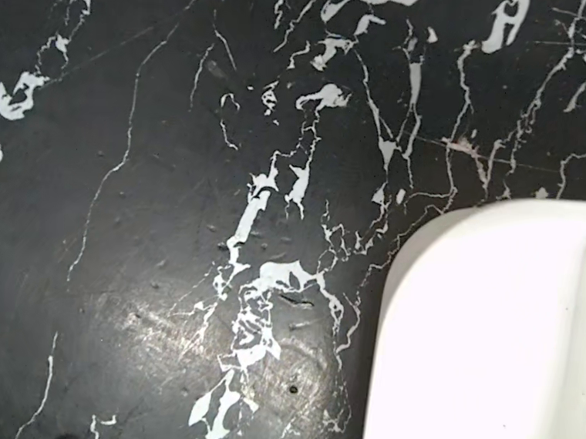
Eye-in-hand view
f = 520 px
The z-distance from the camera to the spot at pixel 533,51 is 21.8cm.
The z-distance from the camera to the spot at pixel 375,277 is 23.6cm.
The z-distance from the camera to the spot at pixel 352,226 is 23.2cm.
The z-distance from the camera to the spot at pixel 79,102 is 22.4cm.
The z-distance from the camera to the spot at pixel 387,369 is 16.7cm.
